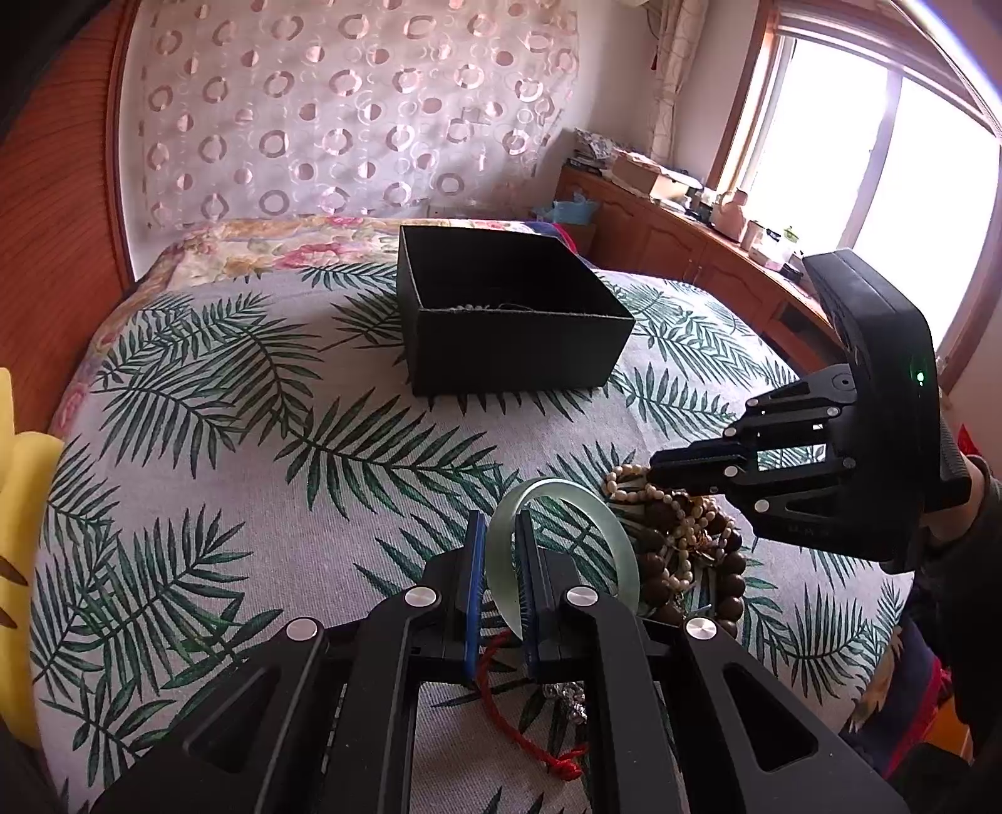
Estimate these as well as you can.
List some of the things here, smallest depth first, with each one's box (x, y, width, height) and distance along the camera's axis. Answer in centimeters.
brown bead bracelet: [603, 464, 143, 173]; 17.3 cm
black open box: [396, 225, 238, 171]; 18.2 cm
cardboard box: [611, 153, 79, 47]; 142.3 cm
wooden cabinet: [557, 167, 287, 207]; 157.9 cm
cardboard box: [559, 223, 38, 34]; 176.3 cm

